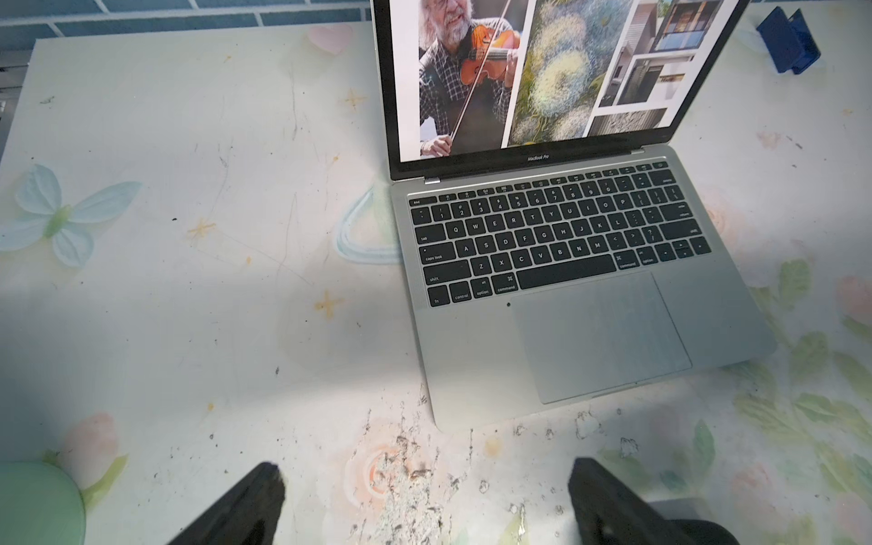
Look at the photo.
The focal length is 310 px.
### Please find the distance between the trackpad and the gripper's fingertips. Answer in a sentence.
Right now, the trackpad is 22.4 cm from the gripper tips.

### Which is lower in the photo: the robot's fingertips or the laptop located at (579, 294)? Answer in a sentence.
In the photo, the robot's fingertips appear lower than the laptop located at (579, 294).

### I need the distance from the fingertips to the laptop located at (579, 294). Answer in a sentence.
From the end effector fingertips to the laptop it is 22.9 cm.

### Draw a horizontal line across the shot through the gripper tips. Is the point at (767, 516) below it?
Yes.

